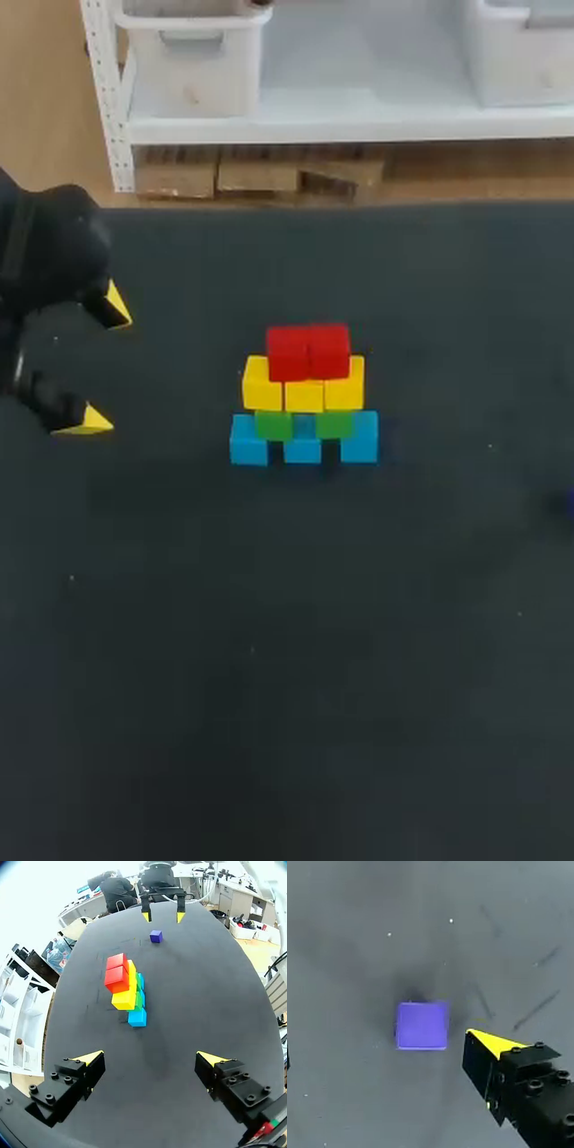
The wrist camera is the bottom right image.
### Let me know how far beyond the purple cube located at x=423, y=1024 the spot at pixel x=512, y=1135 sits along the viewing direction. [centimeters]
About 3.2 centimeters.

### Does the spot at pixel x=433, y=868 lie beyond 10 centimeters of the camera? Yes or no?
Yes.

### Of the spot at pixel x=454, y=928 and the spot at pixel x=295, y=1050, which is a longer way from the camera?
The spot at pixel x=454, y=928.

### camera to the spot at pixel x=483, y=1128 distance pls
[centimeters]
About 18.0 centimeters.

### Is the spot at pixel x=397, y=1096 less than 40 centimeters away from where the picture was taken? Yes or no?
Yes.

